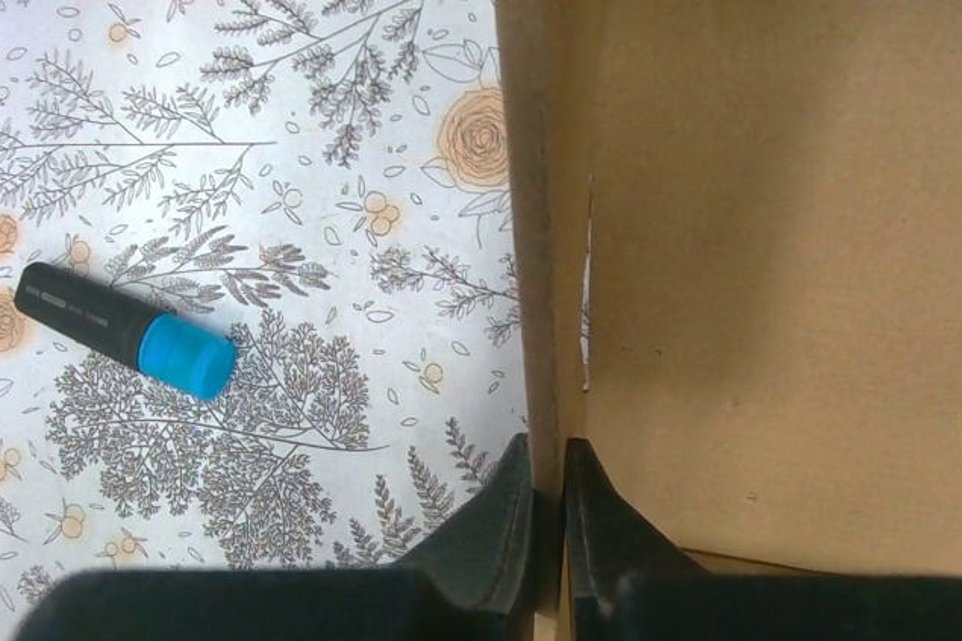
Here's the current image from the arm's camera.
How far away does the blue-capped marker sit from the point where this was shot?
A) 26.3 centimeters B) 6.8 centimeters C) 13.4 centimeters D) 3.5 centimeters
A)

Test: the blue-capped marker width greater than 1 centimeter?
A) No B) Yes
B)

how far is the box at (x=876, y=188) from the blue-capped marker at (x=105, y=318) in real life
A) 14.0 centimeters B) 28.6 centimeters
B)

